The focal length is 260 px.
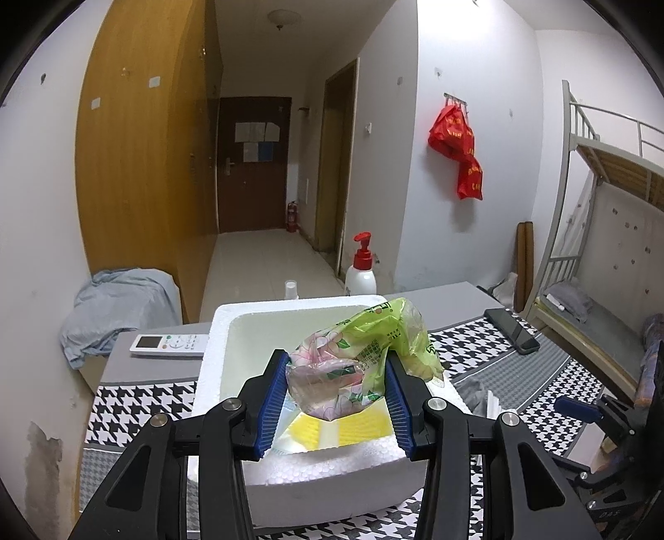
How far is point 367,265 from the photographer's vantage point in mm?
366

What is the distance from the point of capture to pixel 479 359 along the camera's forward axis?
0.41 meters

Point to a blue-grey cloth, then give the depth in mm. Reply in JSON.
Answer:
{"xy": [116, 308], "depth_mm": 823}

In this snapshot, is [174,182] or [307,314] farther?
[174,182]

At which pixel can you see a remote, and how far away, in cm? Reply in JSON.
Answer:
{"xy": [168, 345], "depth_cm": 36.8}

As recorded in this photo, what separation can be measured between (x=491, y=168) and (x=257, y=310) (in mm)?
1930

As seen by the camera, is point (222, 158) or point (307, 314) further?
point (222, 158)

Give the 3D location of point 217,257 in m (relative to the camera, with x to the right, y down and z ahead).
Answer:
(-1.340, -0.366, 2.711)

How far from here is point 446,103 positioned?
111.6 centimetres

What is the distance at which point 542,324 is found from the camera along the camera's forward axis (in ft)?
4.31

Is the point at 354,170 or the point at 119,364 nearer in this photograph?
the point at 119,364

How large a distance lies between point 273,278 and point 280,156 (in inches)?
82.06

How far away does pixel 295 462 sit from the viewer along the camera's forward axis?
0.354ft

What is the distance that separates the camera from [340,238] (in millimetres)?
2285

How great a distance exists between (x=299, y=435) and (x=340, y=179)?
8.340ft

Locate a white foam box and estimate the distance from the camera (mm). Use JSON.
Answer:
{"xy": [332, 486], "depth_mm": 111}

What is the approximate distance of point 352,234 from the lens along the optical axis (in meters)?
2.07

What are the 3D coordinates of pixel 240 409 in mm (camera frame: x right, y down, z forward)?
(-31, 40, 74)

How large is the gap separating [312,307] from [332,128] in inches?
107.27

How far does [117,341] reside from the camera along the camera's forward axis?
36.8cm
